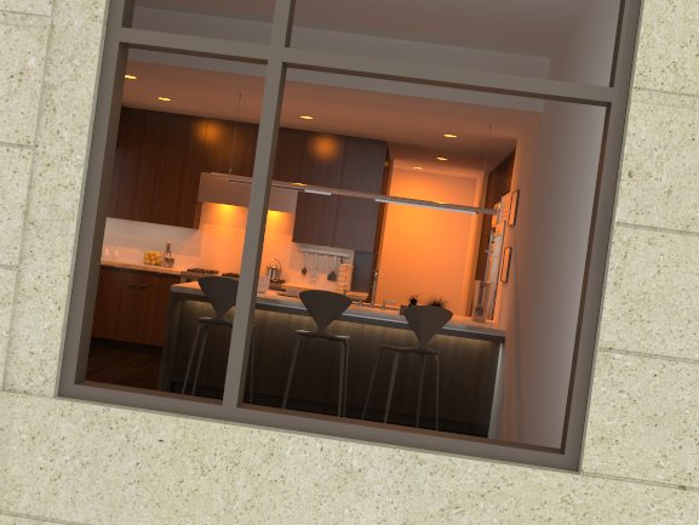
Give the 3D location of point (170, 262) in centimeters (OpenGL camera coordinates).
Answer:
(-195, 0, -1172)

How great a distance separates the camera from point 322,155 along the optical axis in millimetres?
11595

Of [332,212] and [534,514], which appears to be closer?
[534,514]

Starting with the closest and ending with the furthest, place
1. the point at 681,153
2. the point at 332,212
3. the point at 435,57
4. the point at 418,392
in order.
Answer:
the point at 681,153 → the point at 435,57 → the point at 418,392 → the point at 332,212

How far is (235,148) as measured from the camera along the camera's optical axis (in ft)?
38.2

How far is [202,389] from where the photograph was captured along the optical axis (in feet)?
29.8

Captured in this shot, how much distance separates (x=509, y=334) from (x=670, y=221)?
379 centimetres

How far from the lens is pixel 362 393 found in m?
8.91

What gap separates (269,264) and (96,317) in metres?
1.91

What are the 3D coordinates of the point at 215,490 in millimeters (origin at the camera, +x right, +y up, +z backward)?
(-582, -987, -4678)

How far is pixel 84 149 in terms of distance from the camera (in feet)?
15.6

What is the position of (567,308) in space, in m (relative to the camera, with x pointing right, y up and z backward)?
(1.13, -0.24, -5.55)

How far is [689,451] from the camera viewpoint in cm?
454

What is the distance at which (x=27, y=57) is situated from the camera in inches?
187

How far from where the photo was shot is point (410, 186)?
1537cm

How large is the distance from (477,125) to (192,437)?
5260mm

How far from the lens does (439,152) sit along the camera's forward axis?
1207cm

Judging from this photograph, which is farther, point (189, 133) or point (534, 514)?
point (189, 133)

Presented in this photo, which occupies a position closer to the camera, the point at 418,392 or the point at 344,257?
the point at 418,392

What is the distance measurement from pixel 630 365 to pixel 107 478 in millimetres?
2313

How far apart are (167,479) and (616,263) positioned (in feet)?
7.03

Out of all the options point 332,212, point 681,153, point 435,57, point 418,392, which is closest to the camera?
point 681,153

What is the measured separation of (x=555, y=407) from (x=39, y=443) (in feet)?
8.33
